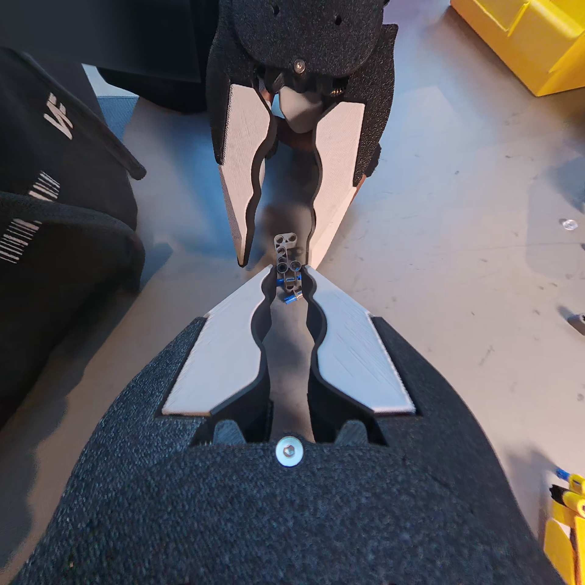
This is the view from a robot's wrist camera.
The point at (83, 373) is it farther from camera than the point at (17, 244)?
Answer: yes
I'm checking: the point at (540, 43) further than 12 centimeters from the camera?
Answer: yes
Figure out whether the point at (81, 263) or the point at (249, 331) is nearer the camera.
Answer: the point at (249, 331)
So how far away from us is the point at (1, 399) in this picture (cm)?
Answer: 15.0 centimeters
